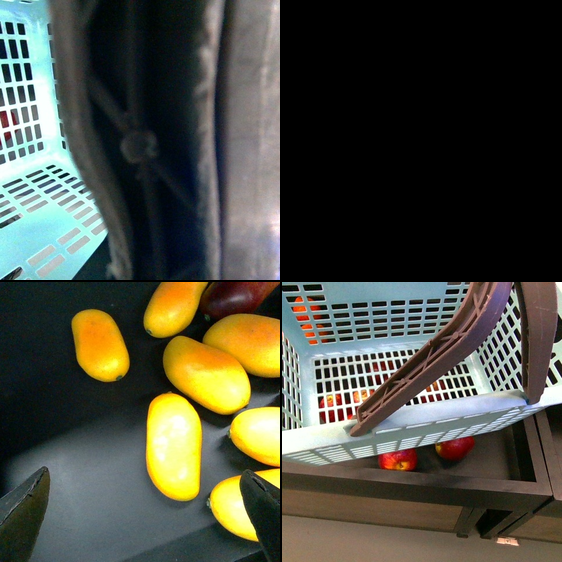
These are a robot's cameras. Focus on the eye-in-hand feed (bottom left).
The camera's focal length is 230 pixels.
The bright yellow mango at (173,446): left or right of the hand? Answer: right
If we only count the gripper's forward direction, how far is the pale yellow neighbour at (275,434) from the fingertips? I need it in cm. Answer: 11.1
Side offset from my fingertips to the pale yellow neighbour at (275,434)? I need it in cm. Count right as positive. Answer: +13.5
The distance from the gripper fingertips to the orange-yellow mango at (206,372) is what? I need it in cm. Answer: 19.4
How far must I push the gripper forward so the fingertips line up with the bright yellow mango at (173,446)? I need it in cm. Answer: 11.8
